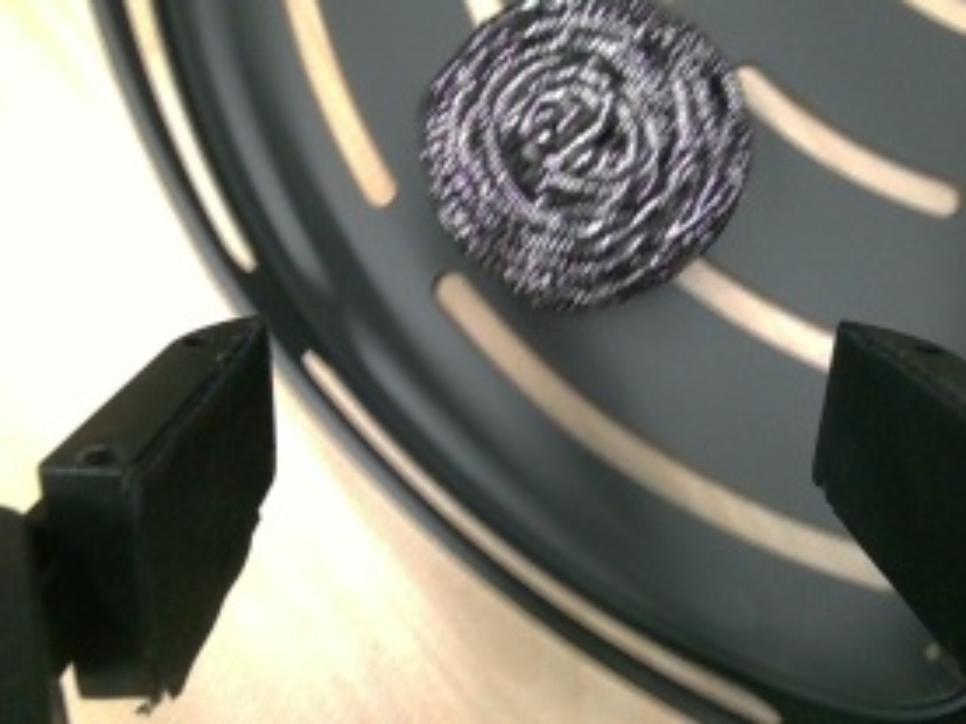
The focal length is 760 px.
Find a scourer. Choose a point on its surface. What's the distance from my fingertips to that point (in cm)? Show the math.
Where the fingertips would meet: pixel (531, 348), depth ≈ 11.2 cm
Scourer: pixel (586, 148), depth ≈ 13.5 cm
Ahead = object depth - fingertip depth = 13.5 - 11.2 = 2.3 cm
Right of the fingertips ≈ 1.2 cm
Down from the fingertips ≈ -3.4 cm
Distance = sqrt(ahead^2 + right^2 + down^2) = sqrt(2.3^2 + 1.2^2 + (-3.4)^2) = 4.3 cm
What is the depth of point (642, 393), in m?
0.168
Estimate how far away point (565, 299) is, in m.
0.141
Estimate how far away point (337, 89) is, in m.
0.176
